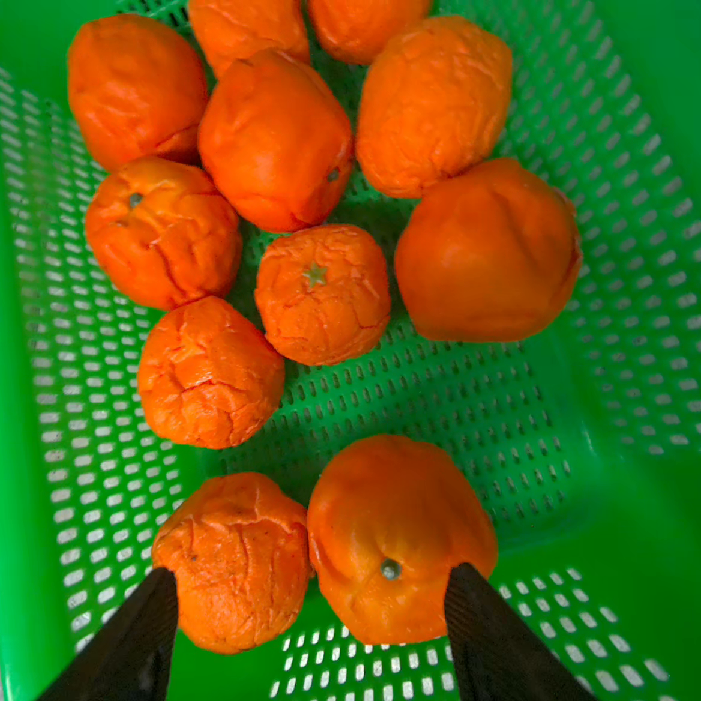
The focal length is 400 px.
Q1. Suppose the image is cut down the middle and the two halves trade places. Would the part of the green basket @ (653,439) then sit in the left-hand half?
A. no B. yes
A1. B

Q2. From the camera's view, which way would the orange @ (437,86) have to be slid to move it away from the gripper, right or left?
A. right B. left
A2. A

